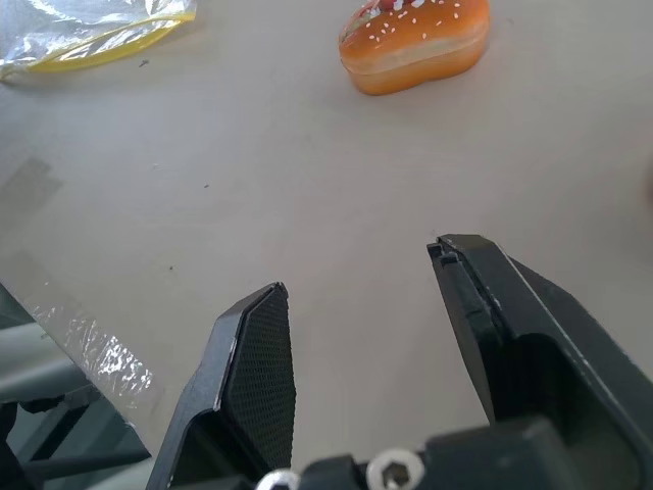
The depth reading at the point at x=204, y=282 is 0.20 m.
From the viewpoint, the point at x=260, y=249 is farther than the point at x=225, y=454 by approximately 0.14 m.
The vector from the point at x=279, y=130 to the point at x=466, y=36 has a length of 0.11 m.
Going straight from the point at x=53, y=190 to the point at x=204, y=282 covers 0.15 m.
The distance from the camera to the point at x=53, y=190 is 0.27 m.
